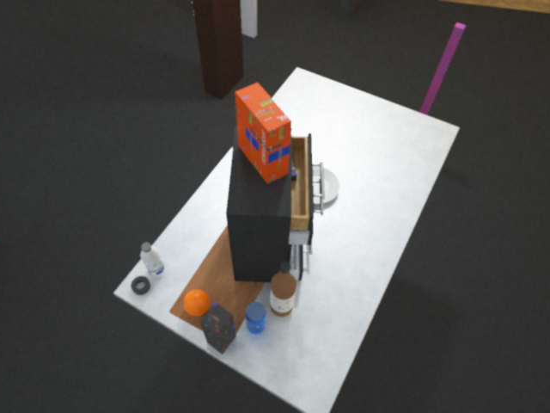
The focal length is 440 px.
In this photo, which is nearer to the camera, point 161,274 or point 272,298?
point 272,298

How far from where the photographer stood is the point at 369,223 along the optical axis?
1.650 m

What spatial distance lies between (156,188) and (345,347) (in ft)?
5.604

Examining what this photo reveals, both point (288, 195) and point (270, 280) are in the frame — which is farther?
point (270, 280)

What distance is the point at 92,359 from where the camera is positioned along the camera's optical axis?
2.119m

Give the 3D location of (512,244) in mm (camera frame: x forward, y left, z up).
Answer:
(2539, -1344, -216)

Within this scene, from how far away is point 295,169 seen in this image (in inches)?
51.53

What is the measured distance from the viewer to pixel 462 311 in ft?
7.590

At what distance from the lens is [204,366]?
83.41 inches

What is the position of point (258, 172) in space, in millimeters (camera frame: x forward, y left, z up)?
(1228, 47, 96)

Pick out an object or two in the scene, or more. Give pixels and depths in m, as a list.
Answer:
- bottle (283, 291): 1.278 m
- box (263, 132): 1.063 m

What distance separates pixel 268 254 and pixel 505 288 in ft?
5.457

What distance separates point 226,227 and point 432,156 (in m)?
0.906

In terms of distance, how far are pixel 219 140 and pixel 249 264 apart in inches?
66.11

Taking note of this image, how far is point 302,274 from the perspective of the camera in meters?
1.468

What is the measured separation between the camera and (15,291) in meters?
2.300

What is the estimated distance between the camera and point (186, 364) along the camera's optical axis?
212.0 centimetres

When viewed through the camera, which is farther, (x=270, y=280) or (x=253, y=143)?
(x=270, y=280)
